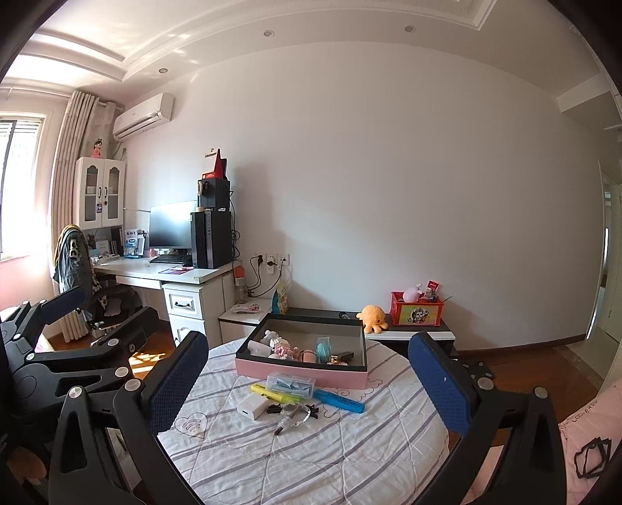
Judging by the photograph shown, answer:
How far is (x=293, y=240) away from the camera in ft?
5.439

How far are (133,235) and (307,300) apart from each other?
182.1cm

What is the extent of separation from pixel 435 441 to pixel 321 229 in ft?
4.747

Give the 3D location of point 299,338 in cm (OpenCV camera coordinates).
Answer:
(-2.0, 20.4, 65.4)

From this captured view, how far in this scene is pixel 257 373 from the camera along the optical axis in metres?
0.473

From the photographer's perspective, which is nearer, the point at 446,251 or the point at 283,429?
the point at 283,429

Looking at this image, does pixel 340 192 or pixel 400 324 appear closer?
pixel 400 324

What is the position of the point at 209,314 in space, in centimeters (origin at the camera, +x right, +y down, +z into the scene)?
(-58.1, 29.3, 133.7)

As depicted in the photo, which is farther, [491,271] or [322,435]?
[491,271]

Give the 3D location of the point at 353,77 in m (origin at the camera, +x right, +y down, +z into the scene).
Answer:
(0.358, -1.431, 1.370)

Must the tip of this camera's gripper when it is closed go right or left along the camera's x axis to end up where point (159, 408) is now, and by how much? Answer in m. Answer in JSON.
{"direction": "left", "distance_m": 0.051}

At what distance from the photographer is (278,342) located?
0.516 metres

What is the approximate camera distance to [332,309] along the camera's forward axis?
1.685m

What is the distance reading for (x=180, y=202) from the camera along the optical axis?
1.778m

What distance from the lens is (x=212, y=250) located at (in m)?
1.418

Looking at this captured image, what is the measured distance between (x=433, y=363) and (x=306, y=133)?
1.736 metres

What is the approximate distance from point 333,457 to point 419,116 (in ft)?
6.252

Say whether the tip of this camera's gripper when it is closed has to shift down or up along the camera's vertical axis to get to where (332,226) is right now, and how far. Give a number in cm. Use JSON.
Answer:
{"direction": "up", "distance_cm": 30.4}

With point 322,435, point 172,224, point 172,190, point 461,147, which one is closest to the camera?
point 322,435

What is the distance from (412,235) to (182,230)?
1658 millimetres

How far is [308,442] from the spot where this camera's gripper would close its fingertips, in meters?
0.300

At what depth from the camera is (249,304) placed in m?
1.617

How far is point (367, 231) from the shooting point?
1.559m

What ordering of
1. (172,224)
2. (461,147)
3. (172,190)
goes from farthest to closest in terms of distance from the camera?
1. (172,190)
2. (172,224)
3. (461,147)

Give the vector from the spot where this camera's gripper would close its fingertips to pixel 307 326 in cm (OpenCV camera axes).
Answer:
(0.1, 14.0, 55.1)

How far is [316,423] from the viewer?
350mm

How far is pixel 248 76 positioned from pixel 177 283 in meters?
1.729
